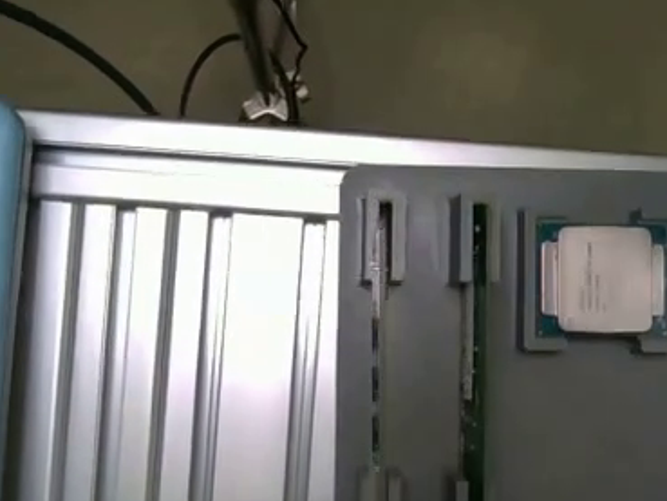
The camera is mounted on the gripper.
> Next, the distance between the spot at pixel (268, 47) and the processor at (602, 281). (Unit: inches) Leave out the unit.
17
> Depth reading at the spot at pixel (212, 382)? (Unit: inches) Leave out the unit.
12
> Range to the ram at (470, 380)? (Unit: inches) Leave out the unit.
11
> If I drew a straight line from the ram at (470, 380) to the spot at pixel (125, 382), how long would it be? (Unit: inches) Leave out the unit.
6
